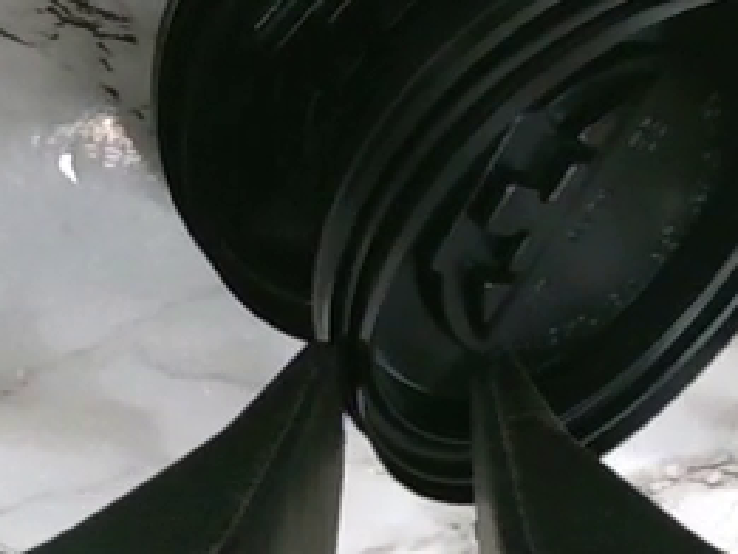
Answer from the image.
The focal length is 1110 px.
Question: Would you say the point at x=617, y=219 is behind the point at x=69, y=301, depth-wise, from the camera's view?
Answer: no

Question: Of the two, the point at x=691, y=292 and the point at x=595, y=69, which is closest to the camera?
Answer: point at x=595, y=69

Question: How far away does the point at x=213, y=210 sit from the point where this was shot in inches? Leave out the unit.
Answer: 6.7

Question: Is the camera more than 14 in away from the point at x=394, y=399?
Answer: no

Question: distance from the point at x=595, y=69 to the point at x=394, y=399 in inches? Leave out the unit.
Answer: 2.1

Question: What is the depth value of the point at x=12, y=40 in inches? Leave out the unit.
Answer: 6.9

